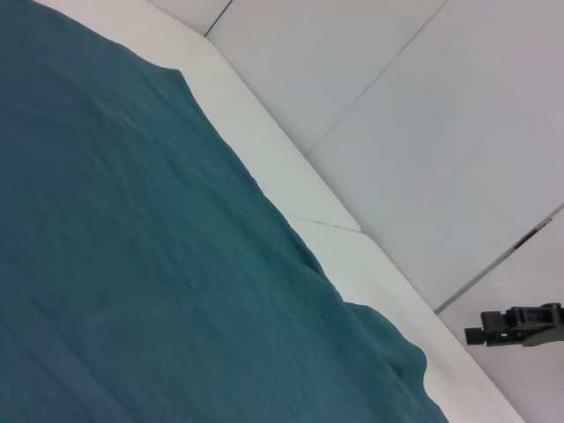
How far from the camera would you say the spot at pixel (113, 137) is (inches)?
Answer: 20.3 inches
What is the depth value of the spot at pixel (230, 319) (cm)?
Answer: 42.6 centimeters
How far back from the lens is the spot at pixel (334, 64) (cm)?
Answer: 99.8 centimeters
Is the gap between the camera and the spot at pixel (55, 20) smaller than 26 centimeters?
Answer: no
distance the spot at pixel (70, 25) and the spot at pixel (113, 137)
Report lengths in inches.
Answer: 8.2 inches
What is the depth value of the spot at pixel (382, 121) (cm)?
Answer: 94.1 centimeters
